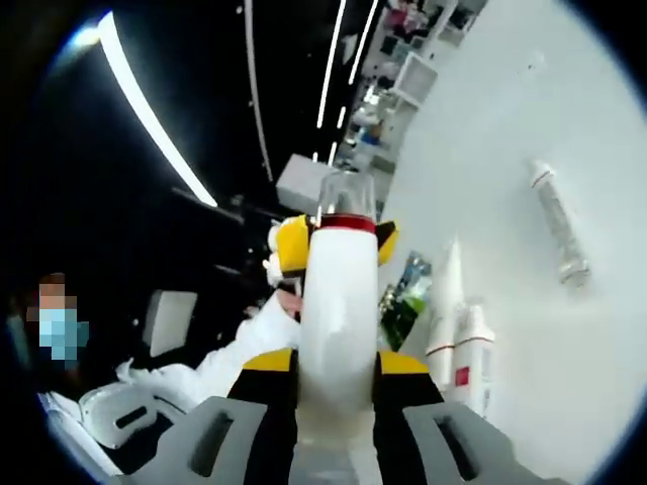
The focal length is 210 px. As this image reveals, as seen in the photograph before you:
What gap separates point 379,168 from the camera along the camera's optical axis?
3.307m

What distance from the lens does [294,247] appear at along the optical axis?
0.139 metres

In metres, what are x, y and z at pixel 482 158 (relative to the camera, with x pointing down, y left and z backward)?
(-0.136, -0.210, -0.234)

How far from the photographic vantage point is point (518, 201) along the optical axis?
0.153 m

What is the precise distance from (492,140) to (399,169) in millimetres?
598

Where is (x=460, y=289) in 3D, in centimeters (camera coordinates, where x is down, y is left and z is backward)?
(4.1, -13.8, -20.9)

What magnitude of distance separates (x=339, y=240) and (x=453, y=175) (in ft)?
1.055

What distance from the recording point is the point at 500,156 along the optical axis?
190 millimetres

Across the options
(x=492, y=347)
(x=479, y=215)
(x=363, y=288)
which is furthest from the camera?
(x=479, y=215)

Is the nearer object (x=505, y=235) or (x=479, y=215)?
(x=505, y=235)

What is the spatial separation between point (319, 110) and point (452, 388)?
16.185 ft

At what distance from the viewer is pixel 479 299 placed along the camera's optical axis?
174 mm

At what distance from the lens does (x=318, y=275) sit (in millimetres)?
102

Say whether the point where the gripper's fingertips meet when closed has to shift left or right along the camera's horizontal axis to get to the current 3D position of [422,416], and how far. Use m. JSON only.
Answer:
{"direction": "right", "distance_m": 0.017}

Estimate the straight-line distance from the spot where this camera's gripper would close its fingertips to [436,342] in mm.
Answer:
104

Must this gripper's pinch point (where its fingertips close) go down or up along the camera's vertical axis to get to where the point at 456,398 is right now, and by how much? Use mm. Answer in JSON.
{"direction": "down", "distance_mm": 56}

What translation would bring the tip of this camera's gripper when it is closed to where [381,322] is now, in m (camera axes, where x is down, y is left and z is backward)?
(0.083, -0.077, -0.274)

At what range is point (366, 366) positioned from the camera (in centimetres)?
8.9

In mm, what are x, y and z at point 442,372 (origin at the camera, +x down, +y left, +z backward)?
(104, -92, -149)

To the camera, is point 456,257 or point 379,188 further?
point 379,188

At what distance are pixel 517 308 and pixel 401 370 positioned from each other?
0.401 ft

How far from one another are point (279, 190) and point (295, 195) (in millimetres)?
408

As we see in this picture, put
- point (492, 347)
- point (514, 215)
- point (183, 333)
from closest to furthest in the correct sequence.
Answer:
point (492, 347) → point (514, 215) → point (183, 333)

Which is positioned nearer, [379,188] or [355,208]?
[355,208]

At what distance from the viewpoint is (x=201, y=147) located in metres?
2.184

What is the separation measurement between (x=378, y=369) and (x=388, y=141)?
2.831 meters

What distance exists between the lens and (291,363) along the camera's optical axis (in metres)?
0.091
